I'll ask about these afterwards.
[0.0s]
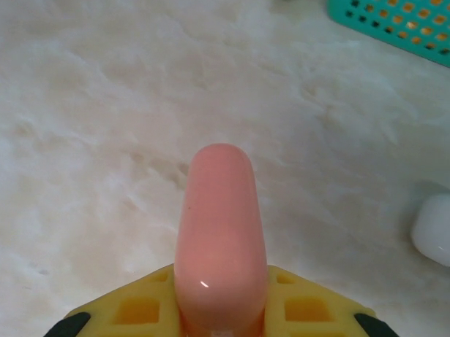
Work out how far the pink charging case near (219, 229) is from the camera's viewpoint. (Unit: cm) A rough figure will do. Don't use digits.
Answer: seven centimetres
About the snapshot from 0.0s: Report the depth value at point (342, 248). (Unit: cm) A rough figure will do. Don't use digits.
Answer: twenty centimetres
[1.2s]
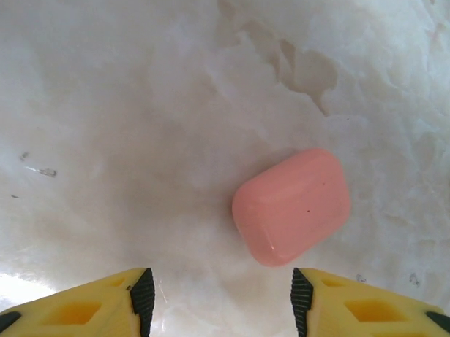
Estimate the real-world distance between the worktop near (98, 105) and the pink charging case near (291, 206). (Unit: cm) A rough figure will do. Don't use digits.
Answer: nine centimetres
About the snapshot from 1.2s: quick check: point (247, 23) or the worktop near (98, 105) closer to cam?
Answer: the worktop near (98, 105)
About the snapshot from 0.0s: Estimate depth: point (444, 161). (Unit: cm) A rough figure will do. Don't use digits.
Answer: twenty-one centimetres
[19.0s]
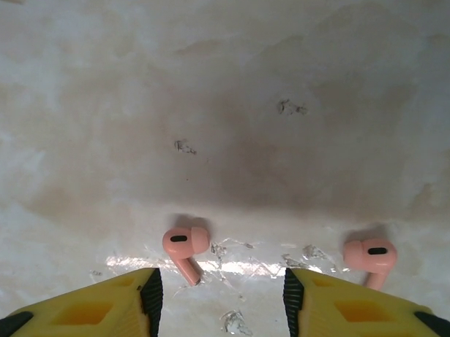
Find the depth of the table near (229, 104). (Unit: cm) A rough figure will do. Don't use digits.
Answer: fourteen centimetres
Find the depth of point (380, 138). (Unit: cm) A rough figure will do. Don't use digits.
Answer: thirteen centimetres
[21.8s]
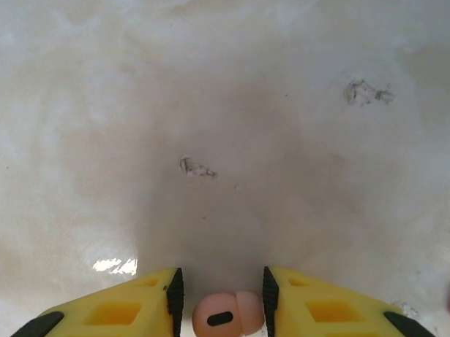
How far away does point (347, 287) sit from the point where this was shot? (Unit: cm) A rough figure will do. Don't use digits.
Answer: nine centimetres
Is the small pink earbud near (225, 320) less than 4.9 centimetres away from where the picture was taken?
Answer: no
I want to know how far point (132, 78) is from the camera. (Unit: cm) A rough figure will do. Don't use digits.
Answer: eight centimetres
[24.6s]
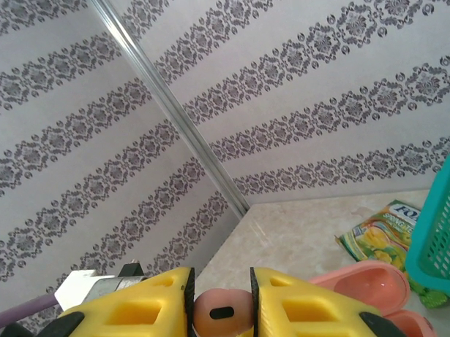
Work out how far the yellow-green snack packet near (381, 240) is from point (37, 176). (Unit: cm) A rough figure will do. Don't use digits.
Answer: sixty-eight centimetres
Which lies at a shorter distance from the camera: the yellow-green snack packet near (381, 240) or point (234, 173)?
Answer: the yellow-green snack packet near (381, 240)
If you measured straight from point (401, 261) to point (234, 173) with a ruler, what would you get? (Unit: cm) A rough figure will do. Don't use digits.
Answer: fifty-two centimetres
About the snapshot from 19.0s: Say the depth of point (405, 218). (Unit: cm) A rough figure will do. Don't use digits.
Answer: thirteen centimetres
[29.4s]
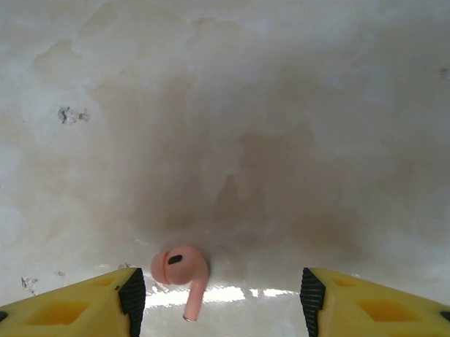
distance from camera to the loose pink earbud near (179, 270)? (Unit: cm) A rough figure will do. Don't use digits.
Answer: eleven centimetres
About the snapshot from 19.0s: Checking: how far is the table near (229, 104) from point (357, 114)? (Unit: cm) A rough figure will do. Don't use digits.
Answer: six centimetres
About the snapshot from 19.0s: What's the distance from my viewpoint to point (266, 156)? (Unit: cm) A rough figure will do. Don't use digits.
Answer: fourteen centimetres
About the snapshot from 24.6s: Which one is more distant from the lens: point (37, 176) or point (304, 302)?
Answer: point (37, 176)
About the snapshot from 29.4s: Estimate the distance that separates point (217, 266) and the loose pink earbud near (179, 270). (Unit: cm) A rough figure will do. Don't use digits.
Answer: two centimetres
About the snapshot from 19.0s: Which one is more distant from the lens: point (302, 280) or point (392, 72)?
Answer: point (392, 72)
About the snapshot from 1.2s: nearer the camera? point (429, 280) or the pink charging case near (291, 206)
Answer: the pink charging case near (291, 206)
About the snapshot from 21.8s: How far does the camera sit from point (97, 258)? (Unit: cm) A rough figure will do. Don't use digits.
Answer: nine centimetres
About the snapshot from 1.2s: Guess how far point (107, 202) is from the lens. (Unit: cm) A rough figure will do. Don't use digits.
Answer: twelve centimetres
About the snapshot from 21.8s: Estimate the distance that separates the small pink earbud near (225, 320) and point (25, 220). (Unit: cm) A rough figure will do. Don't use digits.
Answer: seven centimetres
